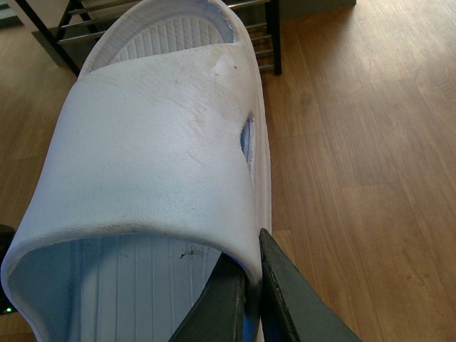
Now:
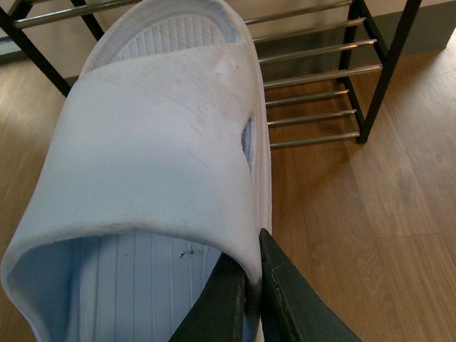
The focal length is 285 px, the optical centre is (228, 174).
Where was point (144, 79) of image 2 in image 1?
moved
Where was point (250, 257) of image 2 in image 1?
on the gripper
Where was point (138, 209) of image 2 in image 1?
moved
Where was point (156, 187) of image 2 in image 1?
moved
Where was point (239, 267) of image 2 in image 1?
on the gripper
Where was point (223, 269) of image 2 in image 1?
on the gripper
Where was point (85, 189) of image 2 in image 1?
moved
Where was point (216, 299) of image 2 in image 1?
on the gripper
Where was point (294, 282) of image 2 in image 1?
on the gripper
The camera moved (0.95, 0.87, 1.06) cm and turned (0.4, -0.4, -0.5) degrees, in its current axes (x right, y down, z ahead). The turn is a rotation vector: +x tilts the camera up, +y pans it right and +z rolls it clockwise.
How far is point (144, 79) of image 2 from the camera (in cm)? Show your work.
In image 1: it moved, so can't triangulate
Depth ≈ 9.9 cm
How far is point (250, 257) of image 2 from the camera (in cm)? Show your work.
In image 1: it moves with the camera, so can't triangulate
Depth ≈ 7.4 cm
